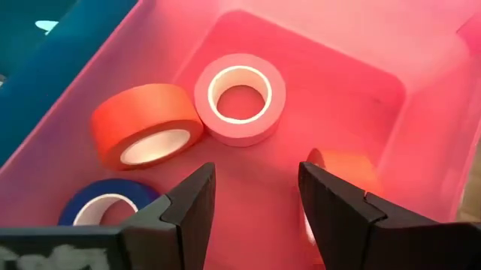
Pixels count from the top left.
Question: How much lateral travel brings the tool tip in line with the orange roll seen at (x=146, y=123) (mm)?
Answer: 59 left

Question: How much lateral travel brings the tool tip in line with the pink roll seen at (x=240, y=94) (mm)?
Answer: 10 left

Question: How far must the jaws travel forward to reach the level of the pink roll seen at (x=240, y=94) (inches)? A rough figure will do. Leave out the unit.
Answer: 4

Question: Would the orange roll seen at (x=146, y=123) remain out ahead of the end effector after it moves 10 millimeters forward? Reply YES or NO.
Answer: YES.

